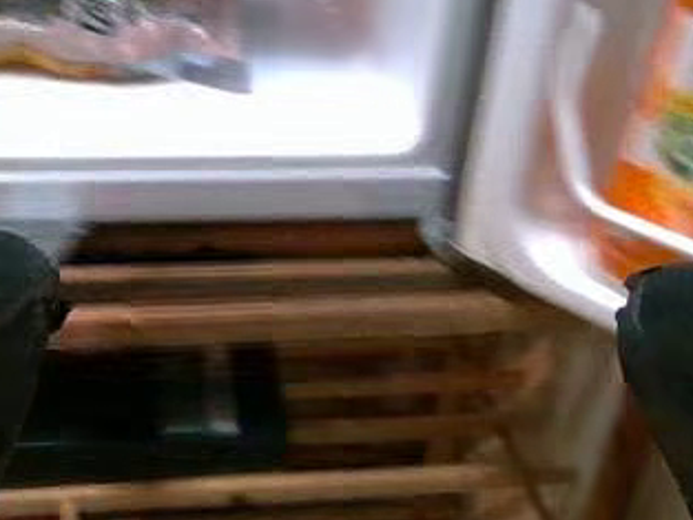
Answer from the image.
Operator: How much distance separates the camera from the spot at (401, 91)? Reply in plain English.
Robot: Along the camera's viewing axis, the spot at (401, 91) is 41.1 cm out.
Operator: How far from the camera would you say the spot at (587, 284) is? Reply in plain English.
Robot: The range from the camera to the spot at (587, 284) is 27.0 cm.
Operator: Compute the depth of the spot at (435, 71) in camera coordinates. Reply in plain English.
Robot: The camera depth at the spot at (435, 71) is 38.3 cm.
